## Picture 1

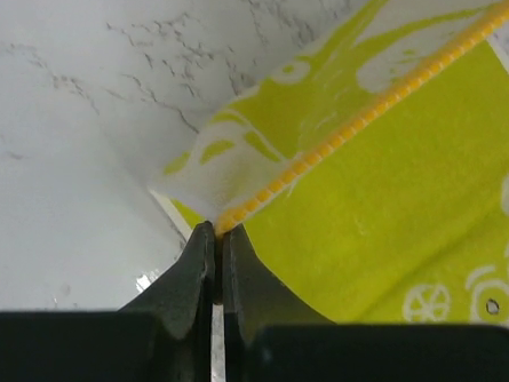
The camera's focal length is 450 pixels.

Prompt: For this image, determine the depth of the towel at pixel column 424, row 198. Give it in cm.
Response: 30.5 centimeters

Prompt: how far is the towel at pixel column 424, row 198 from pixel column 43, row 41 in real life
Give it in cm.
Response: 26.9 centimeters

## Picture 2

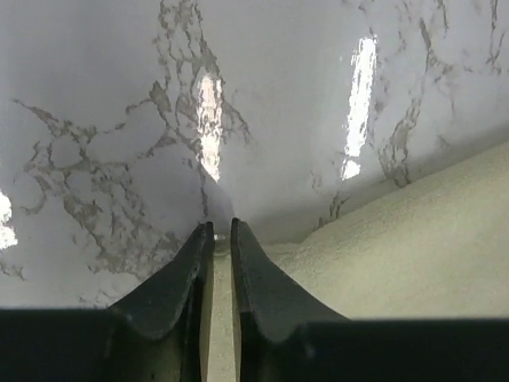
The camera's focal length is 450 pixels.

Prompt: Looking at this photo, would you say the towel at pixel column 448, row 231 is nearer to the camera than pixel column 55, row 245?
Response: No

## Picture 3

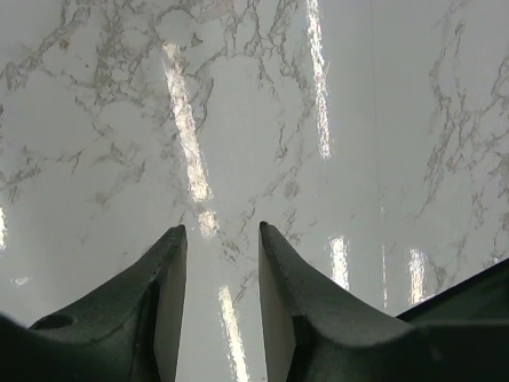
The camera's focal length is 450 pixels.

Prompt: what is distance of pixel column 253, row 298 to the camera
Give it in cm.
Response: 34.7 centimeters

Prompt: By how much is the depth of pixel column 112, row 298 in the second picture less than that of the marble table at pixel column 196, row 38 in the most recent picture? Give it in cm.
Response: 10.8 centimeters

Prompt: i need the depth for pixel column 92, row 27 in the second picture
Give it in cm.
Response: 11.4 centimeters

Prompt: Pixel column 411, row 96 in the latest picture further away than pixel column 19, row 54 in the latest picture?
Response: Yes

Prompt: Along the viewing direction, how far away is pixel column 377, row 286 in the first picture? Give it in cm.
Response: 30.2 centimeters

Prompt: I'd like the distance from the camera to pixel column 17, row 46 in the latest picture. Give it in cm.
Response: 21.7 centimeters

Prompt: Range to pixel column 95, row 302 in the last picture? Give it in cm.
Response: 8.3 centimeters

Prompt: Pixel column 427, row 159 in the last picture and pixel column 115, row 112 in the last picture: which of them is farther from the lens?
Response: Pixel column 427, row 159 in the last picture

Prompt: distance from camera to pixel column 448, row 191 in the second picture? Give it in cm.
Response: 17.7 centimeters

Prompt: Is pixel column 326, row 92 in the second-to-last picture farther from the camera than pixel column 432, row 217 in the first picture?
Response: No

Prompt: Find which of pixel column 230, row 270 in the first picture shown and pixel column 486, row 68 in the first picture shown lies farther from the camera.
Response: Pixel column 486, row 68 in the first picture shown

